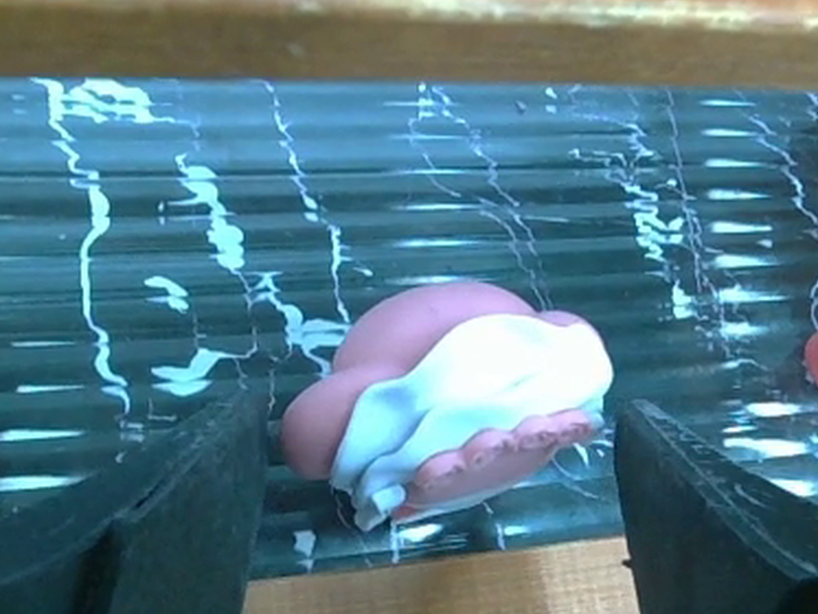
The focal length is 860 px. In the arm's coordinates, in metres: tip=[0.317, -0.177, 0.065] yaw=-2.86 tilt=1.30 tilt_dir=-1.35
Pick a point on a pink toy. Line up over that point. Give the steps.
Pink toy: at (459, 387)
Spot straight below the gripper: (443, 423)
Error right in the image ≈ -0.002 m
Error up in the image ≈ -0.001 m
Image right, in the arm's axes = (cos(yaw), sin(yaw)) = (cos(-2.86), sin(-2.86)) = (-0.961, -0.278)
Image up, in the arm's axes = (-sin(yaw), cos(yaw)) = (0.278, -0.961)
Move = error right * image right + error up * image up = -0.002 * (-0.961, -0.278) + (-0.001) * (0.278, -0.961) = (0.002, 0.002) m
Goal = tip + move = (0.317, -0.177) + (0.002, 0.002) = (0.319, -0.175) m
Length of the move = sqrt(0.002^2 + 0.002^2) = 0.003 m
Lined up before moving (within 0.02 m)? 0.003 < 0.02, so yes
